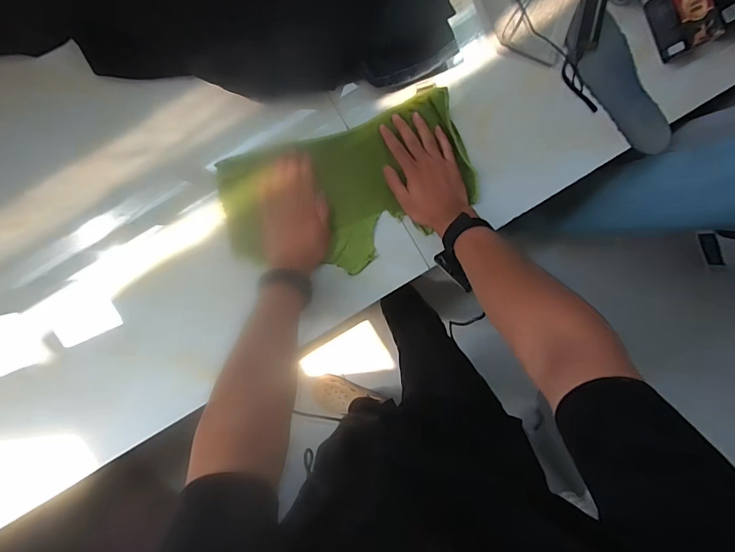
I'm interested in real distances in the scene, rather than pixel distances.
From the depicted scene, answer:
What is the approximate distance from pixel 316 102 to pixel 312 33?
85mm

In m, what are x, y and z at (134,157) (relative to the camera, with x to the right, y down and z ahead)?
(-0.337, -0.172, 0.552)

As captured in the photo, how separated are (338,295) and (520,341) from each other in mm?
275

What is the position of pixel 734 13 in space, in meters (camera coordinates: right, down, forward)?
(0.493, -0.356, 0.536)

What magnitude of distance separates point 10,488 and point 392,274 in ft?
2.507

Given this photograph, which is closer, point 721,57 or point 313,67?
point 313,67

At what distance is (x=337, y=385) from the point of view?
4.714ft

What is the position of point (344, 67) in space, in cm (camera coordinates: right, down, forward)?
(-3.2, -28.7, 52.8)

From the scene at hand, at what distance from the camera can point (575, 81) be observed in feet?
1.900

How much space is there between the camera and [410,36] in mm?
524

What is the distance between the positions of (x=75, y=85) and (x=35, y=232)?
22.7cm

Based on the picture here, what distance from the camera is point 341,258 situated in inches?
23.20

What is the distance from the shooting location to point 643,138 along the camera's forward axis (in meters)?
0.601

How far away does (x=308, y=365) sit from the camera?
1.471 meters

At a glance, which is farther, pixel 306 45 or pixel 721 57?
pixel 721 57

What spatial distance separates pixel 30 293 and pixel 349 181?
58.4 cm

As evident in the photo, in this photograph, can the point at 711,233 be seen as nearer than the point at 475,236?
No

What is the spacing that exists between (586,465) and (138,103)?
67.2cm

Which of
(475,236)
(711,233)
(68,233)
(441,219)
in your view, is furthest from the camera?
(711,233)

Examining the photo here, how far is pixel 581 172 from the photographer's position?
592mm

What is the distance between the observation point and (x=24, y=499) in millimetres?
701

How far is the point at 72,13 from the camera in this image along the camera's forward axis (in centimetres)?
48.0

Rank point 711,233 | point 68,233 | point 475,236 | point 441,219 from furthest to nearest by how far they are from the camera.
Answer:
point 711,233 > point 68,233 > point 441,219 > point 475,236
